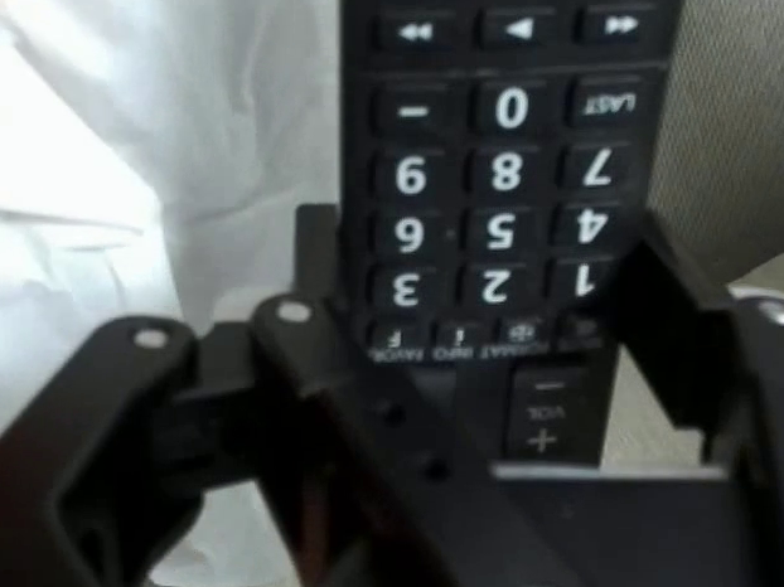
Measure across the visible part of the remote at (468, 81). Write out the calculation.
Actual size ≈ 4.7 cm
Opposite edges: (341, 80), (664, 83)
Size in the image = √((664 − 341)² + (83 − 80)²) = 323 px
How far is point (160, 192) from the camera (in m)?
0.203
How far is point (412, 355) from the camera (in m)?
0.154
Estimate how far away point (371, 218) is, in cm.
14.4
